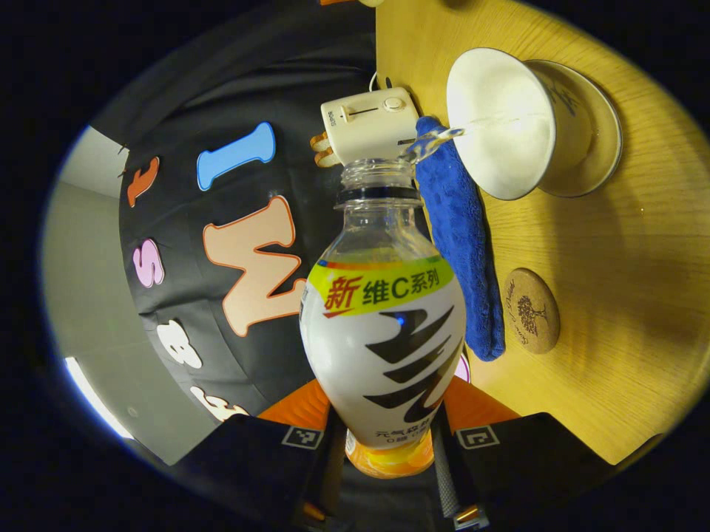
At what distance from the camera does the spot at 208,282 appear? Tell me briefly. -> The spot at 208,282 lies at roughly 693 mm from the camera.
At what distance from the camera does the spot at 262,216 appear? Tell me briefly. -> The spot at 262,216 lies at roughly 652 mm from the camera.
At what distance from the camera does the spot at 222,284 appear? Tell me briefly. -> The spot at 222,284 lies at roughly 693 mm from the camera.
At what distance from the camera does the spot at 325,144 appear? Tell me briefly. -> The spot at 325,144 lies at roughly 479 mm from the camera.
